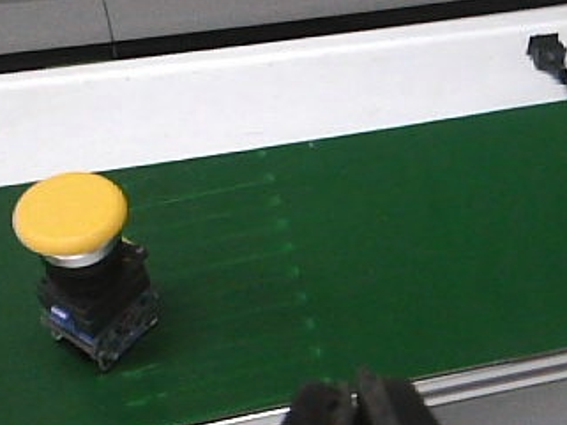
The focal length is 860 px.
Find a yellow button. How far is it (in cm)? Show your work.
Location: (68, 216)
Edges: (13, 215), (126, 215)
Span in the image = 126 - 13 = 113 px
Physical span ≈ 3.7 cm
Distance = focal length * physical span / span in the image = 860 * 3.7 / 113 = 28.2 cm
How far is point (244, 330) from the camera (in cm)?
36.4
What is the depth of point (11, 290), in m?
0.374
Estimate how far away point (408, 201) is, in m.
0.413
